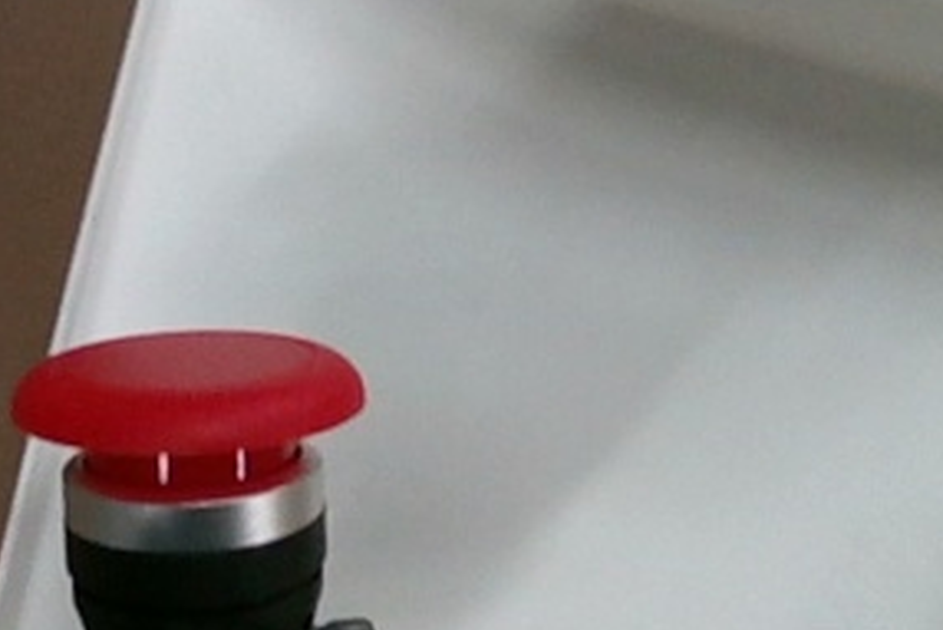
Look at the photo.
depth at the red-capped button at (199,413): 13.1 centimeters
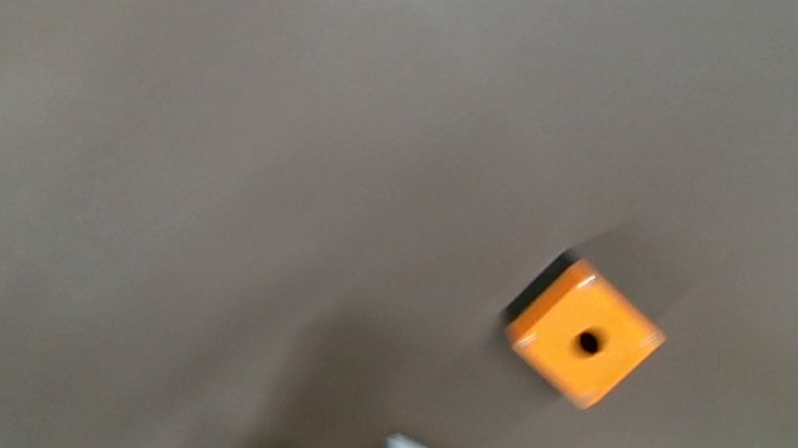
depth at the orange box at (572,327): 50.8 centimeters
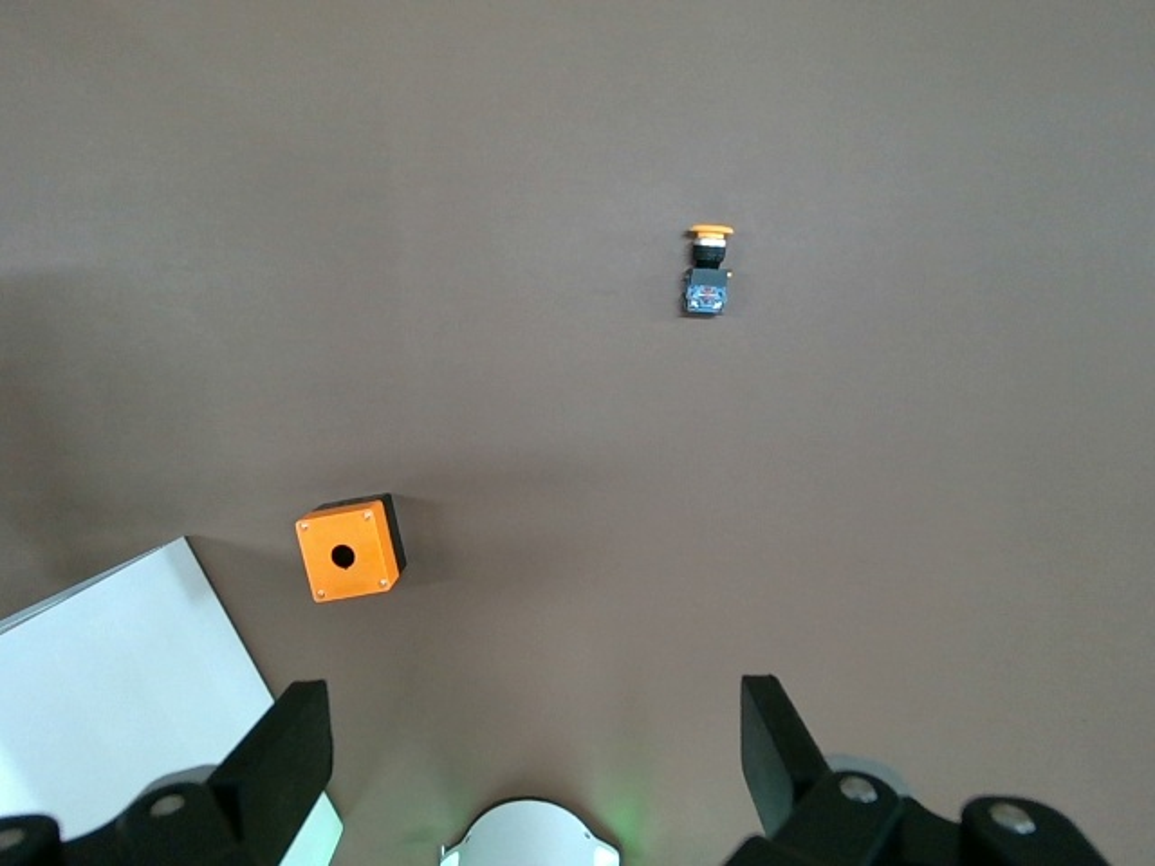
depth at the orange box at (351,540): 62.1 centimeters
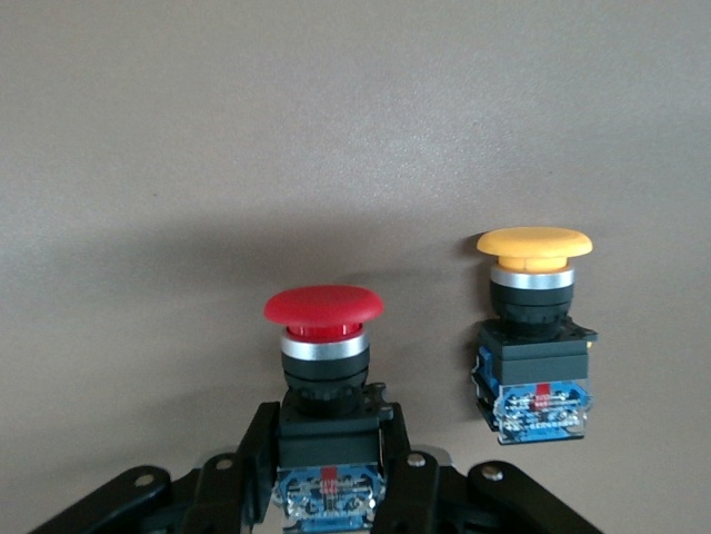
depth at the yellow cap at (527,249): 14.9 centimeters
